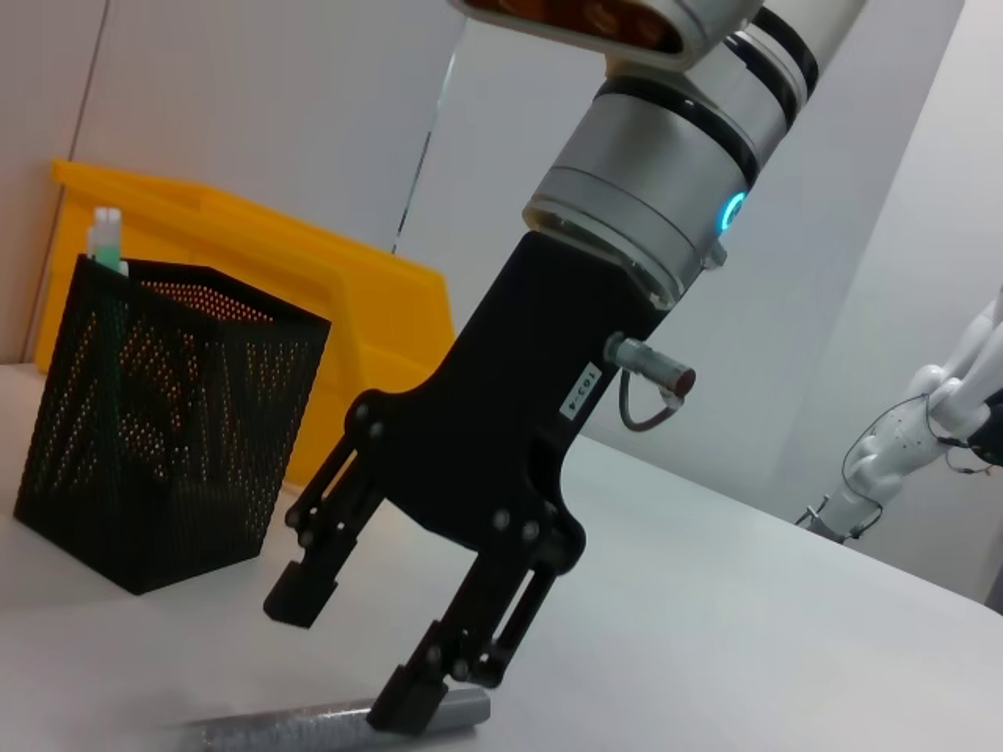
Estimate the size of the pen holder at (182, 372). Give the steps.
Real size ~ 13.9 cm
Edge pixels: (114, 580), (211, 270)
Size in pixels = sqrt((211 - 114)**2 + (580 - 270)**2) = 325 px
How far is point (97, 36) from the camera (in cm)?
53.1
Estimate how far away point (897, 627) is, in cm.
62.4
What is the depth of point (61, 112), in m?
0.53
